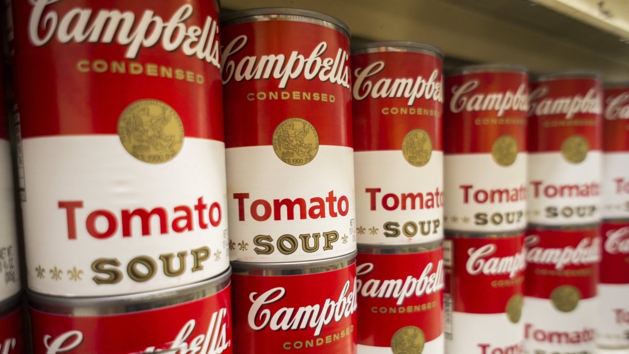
Q1. Next: overall length of the campbell's soup can at [289, 135]. (in metres)
A1. 0.101 metres.

Q2. Along its longest axis, how long is the can lid at [128, 300], in metres?
A2. 0.064 metres.

Q3. Estimate the distance between the camera and the can lid at [128, 300]. (in metres)
A3. 0.155 metres.

